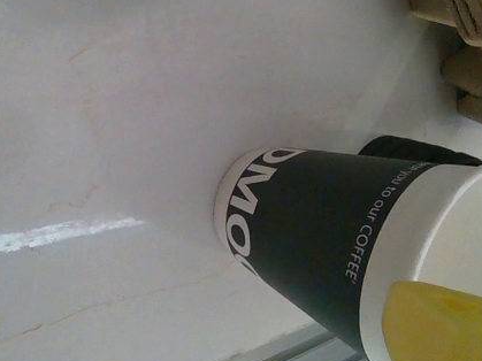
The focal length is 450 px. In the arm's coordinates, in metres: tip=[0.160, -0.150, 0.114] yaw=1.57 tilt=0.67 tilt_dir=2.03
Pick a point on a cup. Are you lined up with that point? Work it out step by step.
Cup: at (331, 227)
Spot straight below the gripper: (36, 195)
Gap right in the image: about 0.085 m
Gap up in the image: about -0.011 m
Image right, in the arm's axes = (cos(yaw), sin(yaw)) = (cos(1.57), sin(1.57)) = (0.001, 1.000)
Image up, in the arm's axes = (-sin(yaw), cos(yaw)) = (-1.000, 0.001)
Move = gap right * image right + gap up * image up = 0.085 * (0.001, 1.000) + (-0.011) * (-1.000, 0.001) = (0.011, 0.085) m
New position = tip + move = (0.160, -0.150) + (0.011, 0.085) = (0.171, -0.065) m
Length of the move = sqrt(0.011^2 + 0.085^2) = 0.086 m
Lined up (within 0.02 m)? 0.086 >= 0.02, so no
